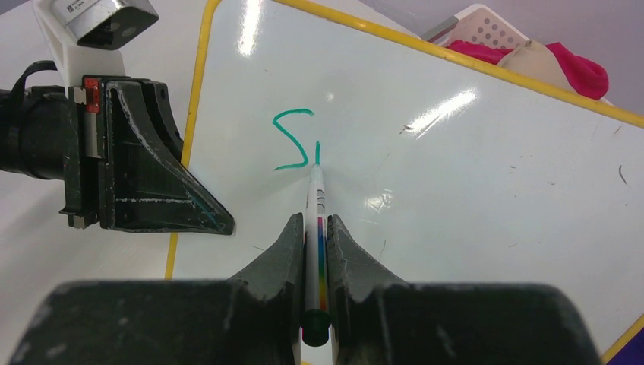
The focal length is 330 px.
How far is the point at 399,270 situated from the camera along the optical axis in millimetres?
219

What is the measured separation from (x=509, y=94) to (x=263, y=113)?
13.8cm

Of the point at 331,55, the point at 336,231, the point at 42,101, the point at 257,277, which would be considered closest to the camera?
the point at 257,277

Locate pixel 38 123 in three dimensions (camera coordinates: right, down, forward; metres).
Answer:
(-0.178, -0.038, 0.205)

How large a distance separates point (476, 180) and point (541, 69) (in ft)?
0.951

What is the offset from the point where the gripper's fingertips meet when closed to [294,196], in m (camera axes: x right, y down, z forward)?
(-0.016, -0.008, 0.071)

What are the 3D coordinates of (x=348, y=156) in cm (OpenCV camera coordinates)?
(1.7, -1.7, 19.9)

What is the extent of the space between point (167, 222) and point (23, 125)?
0.105 m

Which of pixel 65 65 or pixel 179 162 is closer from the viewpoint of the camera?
pixel 65 65

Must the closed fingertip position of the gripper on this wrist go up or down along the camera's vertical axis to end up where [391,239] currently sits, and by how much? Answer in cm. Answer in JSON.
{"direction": "down", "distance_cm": 2.0}

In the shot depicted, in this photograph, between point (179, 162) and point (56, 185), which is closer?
point (179, 162)

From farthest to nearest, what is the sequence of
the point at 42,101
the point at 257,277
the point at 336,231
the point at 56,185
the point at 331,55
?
the point at 56,185, the point at 42,101, the point at 331,55, the point at 336,231, the point at 257,277

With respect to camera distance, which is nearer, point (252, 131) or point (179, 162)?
point (252, 131)

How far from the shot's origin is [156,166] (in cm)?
21.5

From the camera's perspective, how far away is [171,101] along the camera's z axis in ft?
1.375

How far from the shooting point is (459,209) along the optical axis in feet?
0.645

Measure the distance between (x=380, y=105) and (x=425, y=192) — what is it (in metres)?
0.058

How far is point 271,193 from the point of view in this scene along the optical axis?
0.224 metres

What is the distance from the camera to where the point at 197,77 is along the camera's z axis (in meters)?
0.204

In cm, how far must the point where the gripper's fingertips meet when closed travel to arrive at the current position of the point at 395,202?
7.2

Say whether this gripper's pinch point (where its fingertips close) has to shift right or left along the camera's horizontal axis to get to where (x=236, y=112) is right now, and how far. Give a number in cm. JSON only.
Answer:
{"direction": "left", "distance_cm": 5.1}

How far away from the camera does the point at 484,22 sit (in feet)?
1.580

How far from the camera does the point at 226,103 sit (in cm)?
20.6

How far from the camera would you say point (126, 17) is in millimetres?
196

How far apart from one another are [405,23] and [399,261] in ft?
1.564

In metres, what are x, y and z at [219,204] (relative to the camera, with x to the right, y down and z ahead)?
(-0.072, 0.015, 0.236)

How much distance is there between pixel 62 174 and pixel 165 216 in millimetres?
69
